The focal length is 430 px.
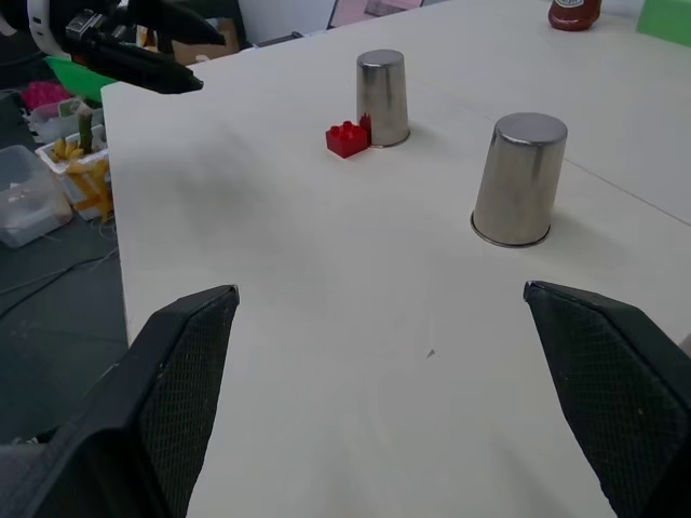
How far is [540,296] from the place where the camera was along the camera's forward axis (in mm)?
98

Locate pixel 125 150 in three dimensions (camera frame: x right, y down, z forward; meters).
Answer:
(-0.240, -0.121, 0.472)

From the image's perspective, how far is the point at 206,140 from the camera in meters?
0.469

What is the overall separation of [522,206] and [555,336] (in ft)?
0.708

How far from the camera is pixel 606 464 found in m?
0.073

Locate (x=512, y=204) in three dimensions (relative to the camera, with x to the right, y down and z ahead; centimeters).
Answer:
(11.6, -3.7, 28.6)

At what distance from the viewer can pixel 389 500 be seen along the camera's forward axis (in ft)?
0.611

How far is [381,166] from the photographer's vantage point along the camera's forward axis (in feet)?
1.307

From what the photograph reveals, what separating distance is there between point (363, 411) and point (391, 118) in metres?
0.298

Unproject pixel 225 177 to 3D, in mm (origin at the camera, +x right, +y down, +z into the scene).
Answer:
(-111, -78, 408)

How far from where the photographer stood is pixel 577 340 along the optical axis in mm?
82

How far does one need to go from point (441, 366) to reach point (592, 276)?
0.411 feet

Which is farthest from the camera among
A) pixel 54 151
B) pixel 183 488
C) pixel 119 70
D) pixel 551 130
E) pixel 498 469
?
pixel 54 151

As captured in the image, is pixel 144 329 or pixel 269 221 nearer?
pixel 144 329

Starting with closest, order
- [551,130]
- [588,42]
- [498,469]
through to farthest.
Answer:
[498,469] → [551,130] → [588,42]

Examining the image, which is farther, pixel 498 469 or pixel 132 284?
pixel 132 284

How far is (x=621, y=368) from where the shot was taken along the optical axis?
0.069 meters

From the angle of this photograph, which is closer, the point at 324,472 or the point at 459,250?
the point at 324,472

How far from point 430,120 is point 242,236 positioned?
0.249 metres

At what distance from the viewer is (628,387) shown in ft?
0.220

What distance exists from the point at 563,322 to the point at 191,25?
0.392 metres

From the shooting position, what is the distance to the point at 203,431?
0.078m

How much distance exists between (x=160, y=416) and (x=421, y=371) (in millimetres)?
190
